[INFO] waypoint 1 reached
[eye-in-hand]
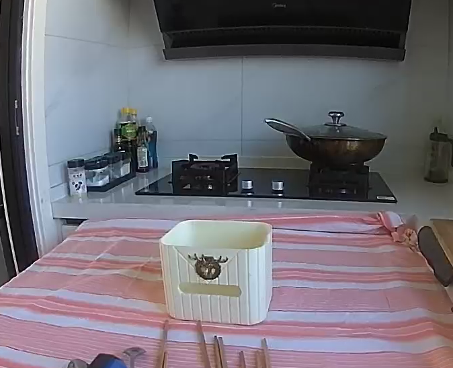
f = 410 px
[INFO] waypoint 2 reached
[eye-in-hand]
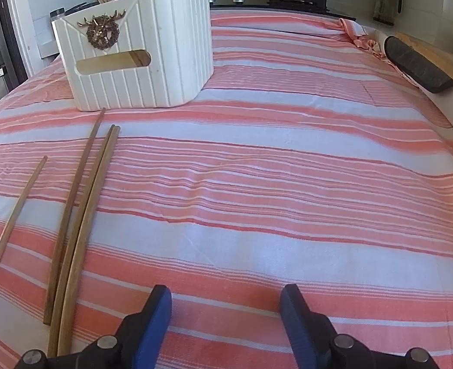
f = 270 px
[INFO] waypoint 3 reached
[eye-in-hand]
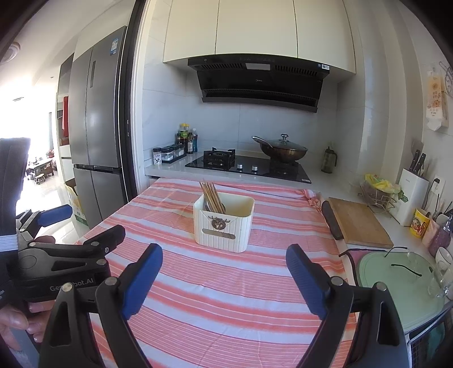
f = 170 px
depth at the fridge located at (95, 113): 0.90 m
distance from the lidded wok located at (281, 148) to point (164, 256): 0.82 m
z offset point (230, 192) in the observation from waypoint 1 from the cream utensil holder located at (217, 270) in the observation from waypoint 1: 0.62 m
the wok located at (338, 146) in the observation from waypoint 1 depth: 1.14 m
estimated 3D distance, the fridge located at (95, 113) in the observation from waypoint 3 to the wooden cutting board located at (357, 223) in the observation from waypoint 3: 1.61 m
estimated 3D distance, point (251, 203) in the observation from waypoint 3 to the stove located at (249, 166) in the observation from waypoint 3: 0.61 m
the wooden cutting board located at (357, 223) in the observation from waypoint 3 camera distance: 0.48 m
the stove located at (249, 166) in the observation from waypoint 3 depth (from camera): 1.09 m
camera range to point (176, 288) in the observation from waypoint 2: 0.12 m
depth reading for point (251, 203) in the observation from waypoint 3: 0.52 m
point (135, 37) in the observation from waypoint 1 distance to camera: 1.63 m
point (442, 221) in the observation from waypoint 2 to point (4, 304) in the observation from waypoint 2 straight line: 0.30 m
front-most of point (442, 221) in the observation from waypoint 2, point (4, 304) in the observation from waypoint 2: point (4, 304) in the observation from waypoint 2
